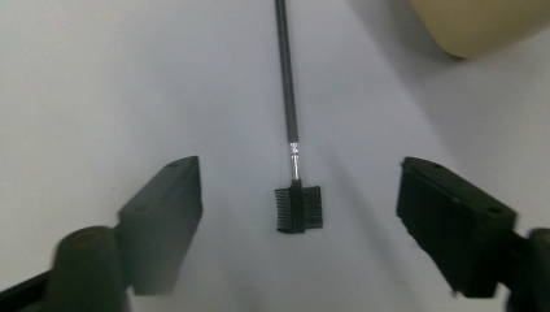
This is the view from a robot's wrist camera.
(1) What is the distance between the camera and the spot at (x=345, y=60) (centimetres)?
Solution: In camera coordinates, the spot at (x=345, y=60) has a depth of 15.9 cm.
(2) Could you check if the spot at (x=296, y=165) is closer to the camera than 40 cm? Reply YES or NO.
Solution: YES
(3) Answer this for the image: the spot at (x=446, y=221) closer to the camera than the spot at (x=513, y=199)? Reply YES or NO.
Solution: YES
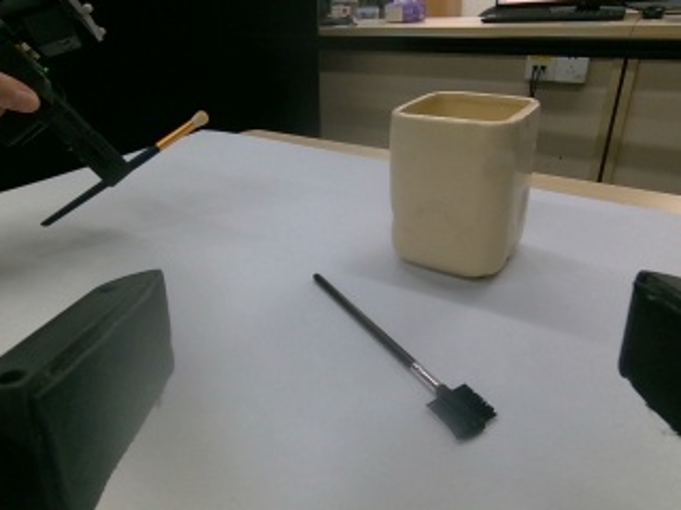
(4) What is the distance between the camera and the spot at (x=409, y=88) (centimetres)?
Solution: In camera coordinates, the spot at (x=409, y=88) has a depth of 160.8 cm.
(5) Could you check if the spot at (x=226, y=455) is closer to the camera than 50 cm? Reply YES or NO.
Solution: YES
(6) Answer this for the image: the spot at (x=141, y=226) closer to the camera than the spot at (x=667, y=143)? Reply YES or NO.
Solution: YES
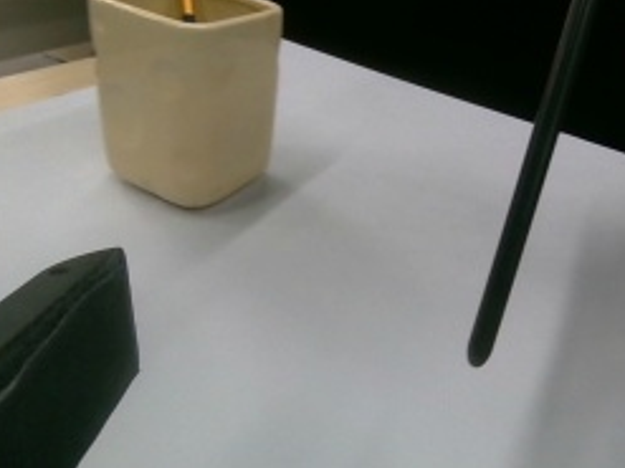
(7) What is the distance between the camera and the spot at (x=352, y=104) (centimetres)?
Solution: In camera coordinates, the spot at (x=352, y=104) has a depth of 49.6 cm.
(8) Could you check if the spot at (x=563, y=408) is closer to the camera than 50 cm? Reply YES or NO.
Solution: YES
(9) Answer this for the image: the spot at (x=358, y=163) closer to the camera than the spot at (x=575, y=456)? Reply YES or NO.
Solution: NO
